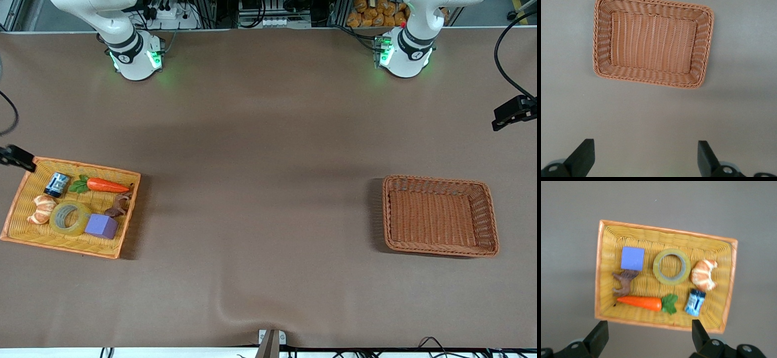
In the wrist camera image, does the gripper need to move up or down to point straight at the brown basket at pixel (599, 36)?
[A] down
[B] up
[B]

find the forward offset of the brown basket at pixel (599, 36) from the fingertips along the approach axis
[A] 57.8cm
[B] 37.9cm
[B]

